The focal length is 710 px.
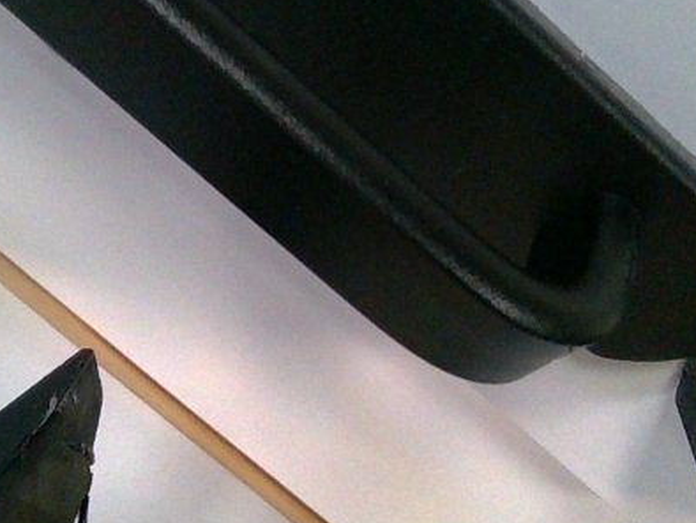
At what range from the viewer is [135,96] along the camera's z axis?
0.07 meters

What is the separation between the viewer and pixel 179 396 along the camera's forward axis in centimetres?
20.9

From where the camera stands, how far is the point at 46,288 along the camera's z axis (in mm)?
202

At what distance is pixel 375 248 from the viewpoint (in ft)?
0.22

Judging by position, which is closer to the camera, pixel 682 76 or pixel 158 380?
pixel 682 76

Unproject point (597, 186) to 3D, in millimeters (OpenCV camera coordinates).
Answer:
(29, -9, 81)

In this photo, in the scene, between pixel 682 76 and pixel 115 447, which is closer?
pixel 682 76

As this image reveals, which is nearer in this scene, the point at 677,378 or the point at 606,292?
the point at 606,292

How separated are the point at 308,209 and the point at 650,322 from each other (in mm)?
51

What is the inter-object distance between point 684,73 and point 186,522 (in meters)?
0.18

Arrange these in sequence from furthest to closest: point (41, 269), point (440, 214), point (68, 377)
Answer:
1. point (41, 269)
2. point (68, 377)
3. point (440, 214)

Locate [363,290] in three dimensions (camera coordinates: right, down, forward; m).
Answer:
(0.001, 0.003, 0.072)

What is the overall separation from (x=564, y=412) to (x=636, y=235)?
0.140ft

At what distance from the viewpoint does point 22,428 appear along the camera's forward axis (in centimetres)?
8.2

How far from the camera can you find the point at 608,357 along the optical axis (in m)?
0.10

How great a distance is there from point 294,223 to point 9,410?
0.04 meters

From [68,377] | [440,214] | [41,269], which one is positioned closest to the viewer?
[440,214]

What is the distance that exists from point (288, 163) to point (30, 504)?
0.167 feet

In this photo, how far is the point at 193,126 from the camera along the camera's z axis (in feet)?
0.23

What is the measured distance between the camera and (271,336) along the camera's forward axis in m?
0.17

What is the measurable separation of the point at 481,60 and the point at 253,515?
0.18m

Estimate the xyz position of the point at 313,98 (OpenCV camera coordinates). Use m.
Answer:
(-0.003, -0.015, 0.065)

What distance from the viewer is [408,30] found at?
0.07m
